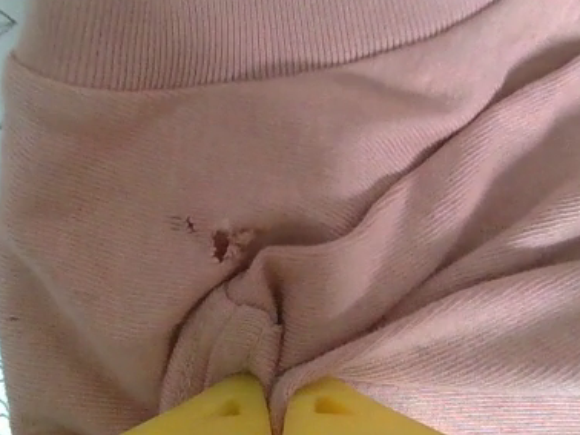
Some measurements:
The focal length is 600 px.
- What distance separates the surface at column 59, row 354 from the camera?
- around 0.097 metres
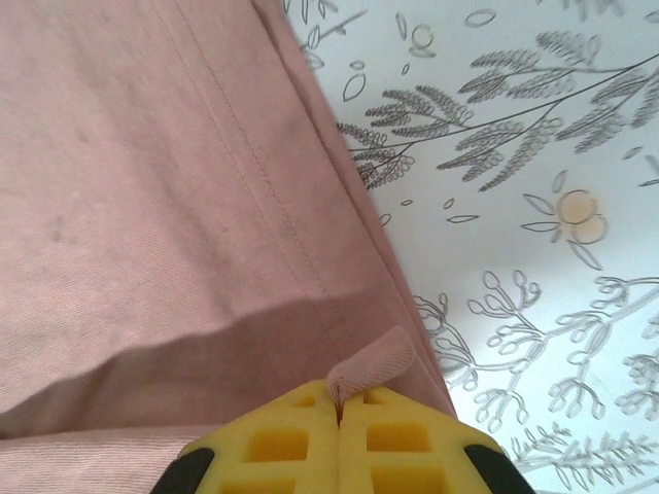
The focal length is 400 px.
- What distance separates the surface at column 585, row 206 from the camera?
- around 0.118 metres
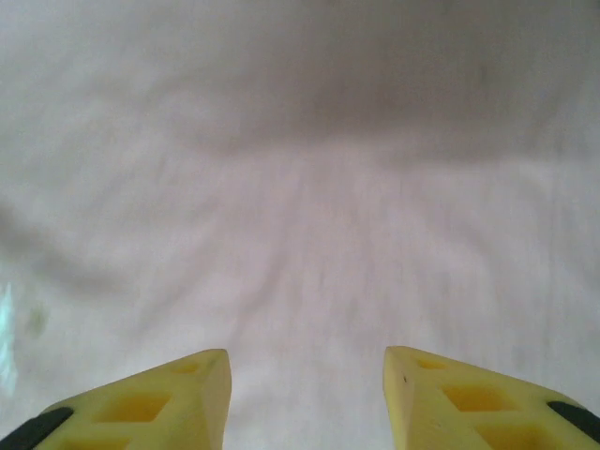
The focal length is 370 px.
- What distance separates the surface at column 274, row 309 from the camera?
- around 0.169 metres
